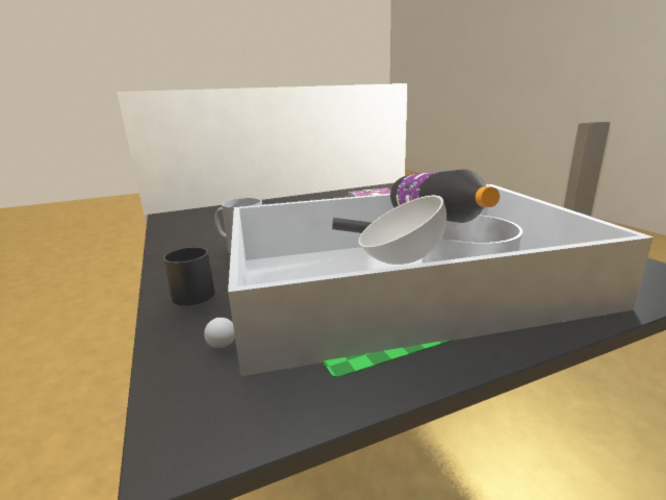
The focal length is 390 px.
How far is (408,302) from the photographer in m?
0.512

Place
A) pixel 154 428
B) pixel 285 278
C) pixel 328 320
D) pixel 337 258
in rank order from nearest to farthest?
1. pixel 154 428
2. pixel 328 320
3. pixel 285 278
4. pixel 337 258

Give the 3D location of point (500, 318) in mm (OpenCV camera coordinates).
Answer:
(238, 97, 555)

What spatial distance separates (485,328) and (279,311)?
0.296 meters

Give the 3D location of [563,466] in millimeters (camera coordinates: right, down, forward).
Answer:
(621, 581, 1051)

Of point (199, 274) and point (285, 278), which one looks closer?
point (199, 274)

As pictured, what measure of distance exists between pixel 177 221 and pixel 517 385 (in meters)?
1.009

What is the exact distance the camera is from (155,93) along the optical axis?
3.819 ft

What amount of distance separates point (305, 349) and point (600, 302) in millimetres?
450

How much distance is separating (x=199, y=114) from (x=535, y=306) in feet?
3.606

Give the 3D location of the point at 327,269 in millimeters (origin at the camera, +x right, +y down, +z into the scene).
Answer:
(-12, 39, 792)

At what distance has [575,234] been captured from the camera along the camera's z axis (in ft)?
2.258

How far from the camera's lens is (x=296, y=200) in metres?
1.361

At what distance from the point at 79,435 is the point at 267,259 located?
3.033 feet

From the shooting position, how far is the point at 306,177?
1.431 metres

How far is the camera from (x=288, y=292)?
0.470 m

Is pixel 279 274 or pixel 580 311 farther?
pixel 279 274

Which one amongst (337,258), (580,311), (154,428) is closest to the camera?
(154,428)

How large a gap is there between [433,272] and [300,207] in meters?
0.407

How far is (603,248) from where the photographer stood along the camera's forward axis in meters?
0.552

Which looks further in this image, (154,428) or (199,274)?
(199,274)

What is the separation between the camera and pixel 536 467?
3.449 feet

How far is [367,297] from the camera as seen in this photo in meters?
0.496
